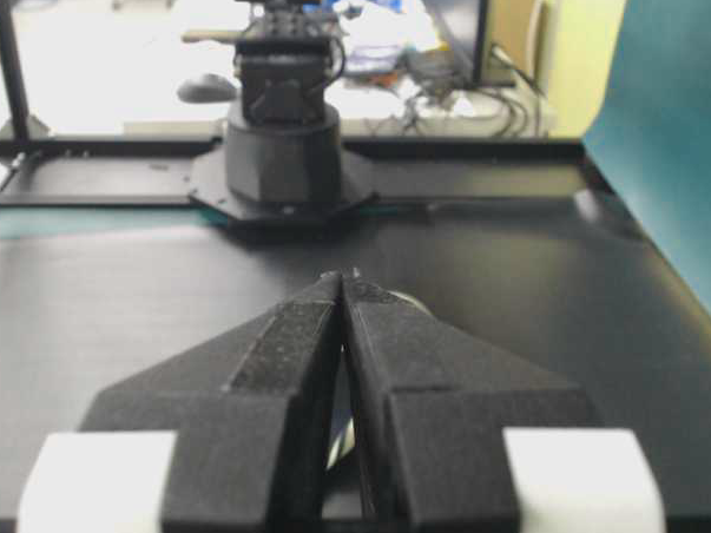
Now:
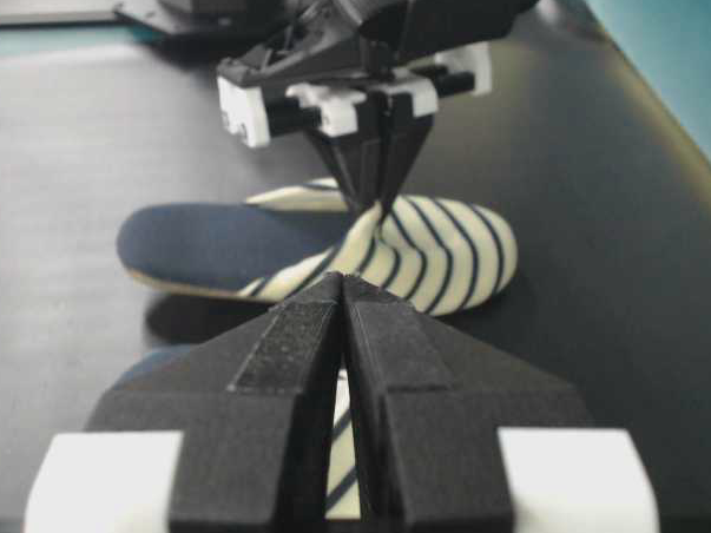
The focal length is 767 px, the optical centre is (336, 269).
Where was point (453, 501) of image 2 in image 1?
on the gripper
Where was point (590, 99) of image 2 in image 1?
[629, 295]
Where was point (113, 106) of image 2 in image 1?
[182, 283]
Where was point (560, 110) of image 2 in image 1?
[600, 304]
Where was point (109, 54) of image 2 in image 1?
[180, 234]
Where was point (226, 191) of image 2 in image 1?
hidden
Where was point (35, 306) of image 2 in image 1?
hidden
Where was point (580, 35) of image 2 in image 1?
[618, 233]
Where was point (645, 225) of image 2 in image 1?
[686, 423]
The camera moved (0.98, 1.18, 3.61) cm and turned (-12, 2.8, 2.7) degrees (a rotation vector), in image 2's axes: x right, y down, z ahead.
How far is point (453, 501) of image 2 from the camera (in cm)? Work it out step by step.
In image 1: it moves with the camera, so can't triangulate
Depth by eye ≈ 6.9 cm
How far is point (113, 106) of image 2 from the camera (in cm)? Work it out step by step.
In image 1: (182, 283)
Lens distortion: small
Without the rotation = (182, 283) rotated by (12, -2.8, -2.7) degrees = (136, 128)
Parallax in x = 136 − 113 = 23 px
Pixels from centre = 136 − 336 = -200 px
Depth = (focal length × move right − pixels from centre × move ahead) / parallax = (767 × 0.98 − (-200) × 3.61) / 23 = (751.66 − (-722)) / 23 = 1473.66 / 23 = 64.1 cm
